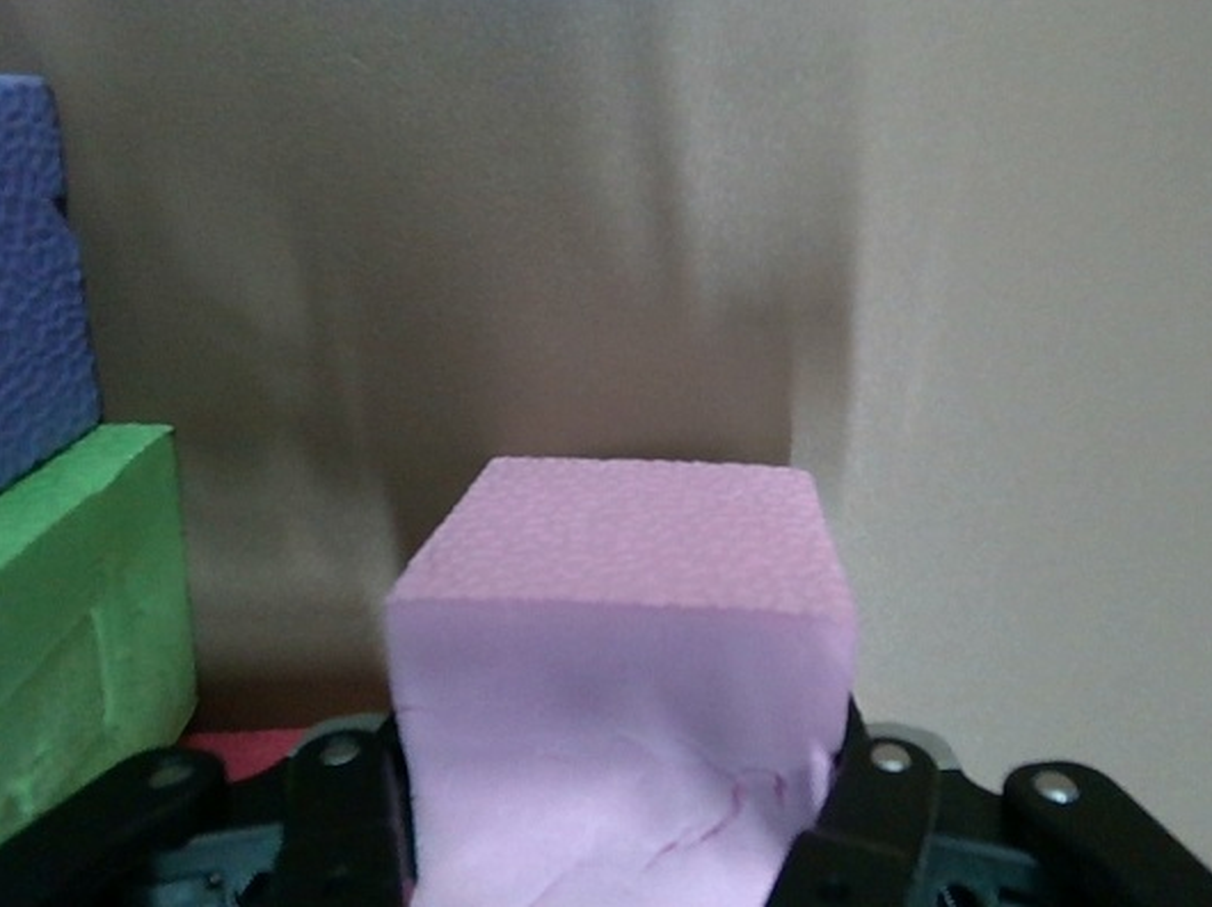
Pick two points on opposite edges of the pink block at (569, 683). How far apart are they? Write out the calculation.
Actual size ≈ 5.8 cm
Opposite edges: (392, 683), (849, 683)
Size in the image = 849 − 392 = 457 px
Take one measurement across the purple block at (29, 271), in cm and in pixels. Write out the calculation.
Actual size ≈ 5.9 cm
Opposite edges: (29, 78), (29, 469)
Size in the image = 469 − 78 = 391 px
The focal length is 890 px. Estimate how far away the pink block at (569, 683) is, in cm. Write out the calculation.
Depth = focal length × actual size / size in the image = 890 × 5.8 / 457 = 11.3 cm
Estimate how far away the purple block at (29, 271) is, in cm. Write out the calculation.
Depth = focal length × actual size / size in the image = 890 × 5.9 / 391 = 13.4 cm
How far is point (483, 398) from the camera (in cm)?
16.1
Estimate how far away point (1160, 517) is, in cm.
18.8
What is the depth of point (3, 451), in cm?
12.8
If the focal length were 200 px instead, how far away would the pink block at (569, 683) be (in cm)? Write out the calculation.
Depth = focal length × actual size / size in the image = 200 × 5.8 / 457 = 2.5 cm
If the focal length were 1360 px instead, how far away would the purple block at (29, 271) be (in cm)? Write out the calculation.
Depth = focal length × actual size / size in the image = 1360 × 5.9 / 391 = 20.5 cm
